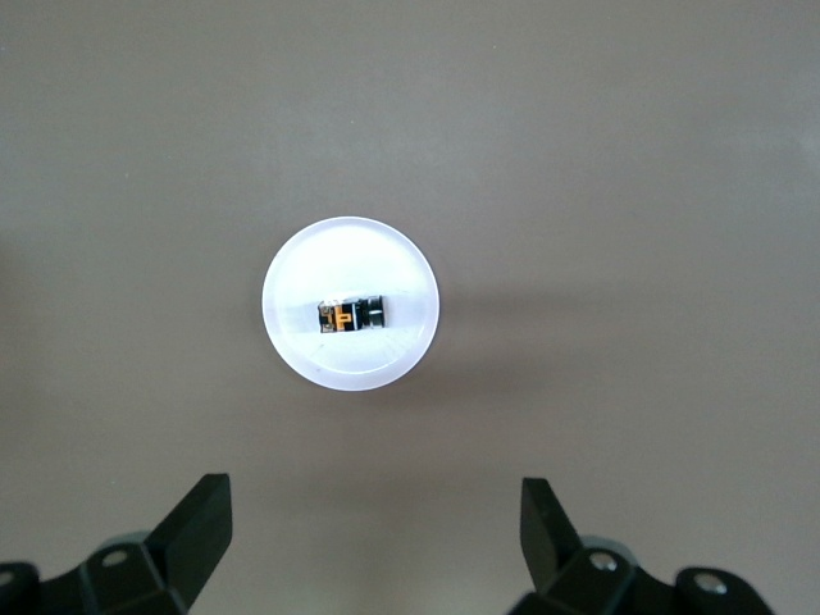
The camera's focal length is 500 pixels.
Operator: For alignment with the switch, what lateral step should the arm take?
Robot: Left: 47 millimetres.
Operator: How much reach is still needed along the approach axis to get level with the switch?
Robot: 346 millimetres.
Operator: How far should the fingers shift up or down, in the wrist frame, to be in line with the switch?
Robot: Up: 13 millimetres.
